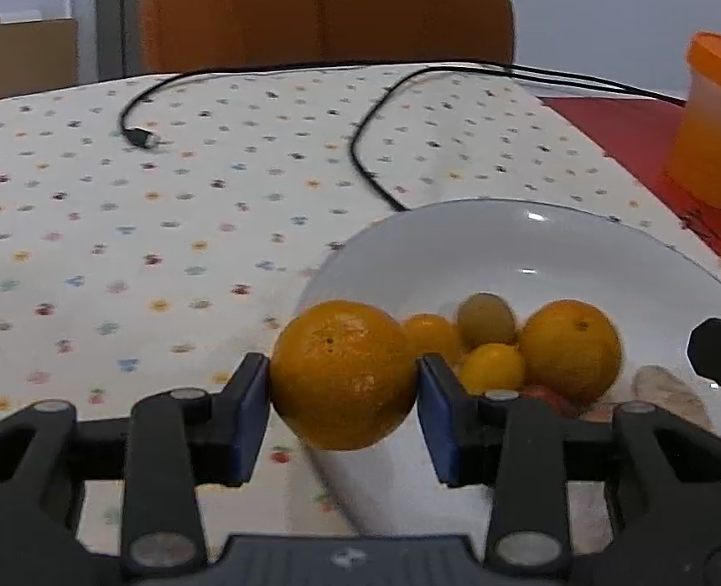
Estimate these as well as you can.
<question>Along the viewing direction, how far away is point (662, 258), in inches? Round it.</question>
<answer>11 in.</answer>
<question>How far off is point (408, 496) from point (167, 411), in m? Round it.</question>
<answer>0.12 m.</answer>
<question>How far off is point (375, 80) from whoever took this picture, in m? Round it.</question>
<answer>0.47 m.</answer>
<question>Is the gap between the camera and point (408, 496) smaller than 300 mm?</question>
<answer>Yes.</answer>
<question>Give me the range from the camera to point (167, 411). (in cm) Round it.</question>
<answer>10 cm.</answer>
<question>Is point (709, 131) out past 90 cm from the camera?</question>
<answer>No.</answer>
